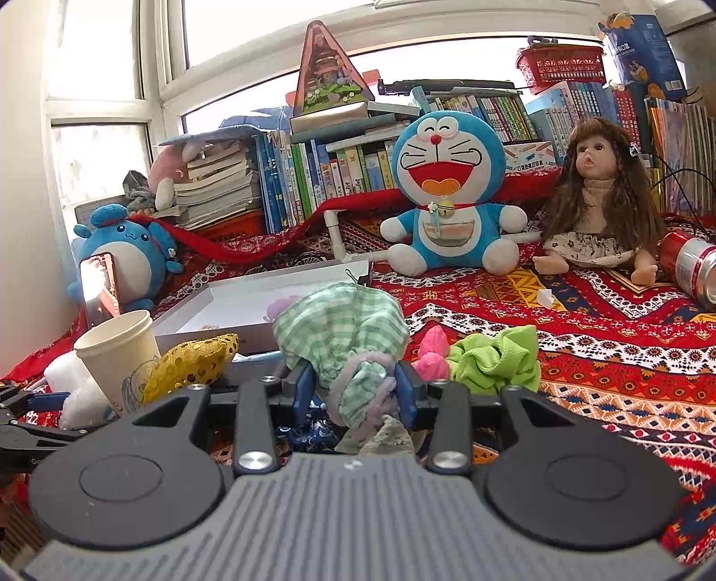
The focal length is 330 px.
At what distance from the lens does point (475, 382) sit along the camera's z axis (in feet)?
0.61

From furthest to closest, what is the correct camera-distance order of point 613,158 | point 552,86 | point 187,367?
point 552,86
point 613,158
point 187,367

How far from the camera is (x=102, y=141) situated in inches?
25.00

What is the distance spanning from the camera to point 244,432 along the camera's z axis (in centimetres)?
6.6

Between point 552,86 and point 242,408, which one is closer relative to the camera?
point 242,408

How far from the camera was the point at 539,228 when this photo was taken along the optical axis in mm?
559

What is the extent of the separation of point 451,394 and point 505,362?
4.13 inches

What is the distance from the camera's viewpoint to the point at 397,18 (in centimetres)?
62.8

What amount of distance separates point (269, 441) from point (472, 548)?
0.04 metres

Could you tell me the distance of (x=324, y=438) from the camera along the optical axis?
178 millimetres

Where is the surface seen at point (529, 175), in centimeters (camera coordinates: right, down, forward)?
(30.2, -18.8, 49.5)

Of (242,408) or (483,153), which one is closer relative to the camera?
(242,408)

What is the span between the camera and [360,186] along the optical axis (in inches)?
25.35

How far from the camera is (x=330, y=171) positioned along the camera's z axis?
637 millimetres

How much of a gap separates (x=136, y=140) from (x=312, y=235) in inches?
26.03

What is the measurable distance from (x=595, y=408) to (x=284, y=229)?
59.3cm

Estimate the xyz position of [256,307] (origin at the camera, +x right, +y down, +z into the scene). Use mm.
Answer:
(-145, 34, 485)

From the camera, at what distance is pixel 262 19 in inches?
28.53

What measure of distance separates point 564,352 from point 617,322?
8.3 centimetres

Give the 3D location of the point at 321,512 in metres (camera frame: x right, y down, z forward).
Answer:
(-0.005, 0.036, 0.043)

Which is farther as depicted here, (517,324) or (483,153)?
(483,153)

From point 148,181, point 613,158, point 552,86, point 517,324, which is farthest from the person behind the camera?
point 148,181

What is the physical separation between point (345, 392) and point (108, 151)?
3.071ft
